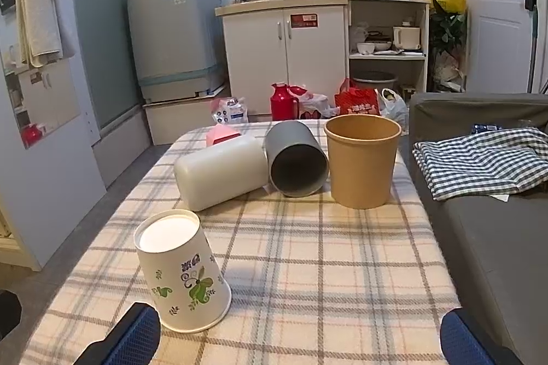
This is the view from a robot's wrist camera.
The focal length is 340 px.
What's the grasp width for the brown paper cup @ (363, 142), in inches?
about 2.8 in

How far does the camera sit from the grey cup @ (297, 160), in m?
about 0.449 m

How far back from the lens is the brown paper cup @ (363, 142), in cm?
about 33.3 cm

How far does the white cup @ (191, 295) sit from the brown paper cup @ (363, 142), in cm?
about 21.8 cm

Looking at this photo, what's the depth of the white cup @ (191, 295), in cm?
about 23.7 cm

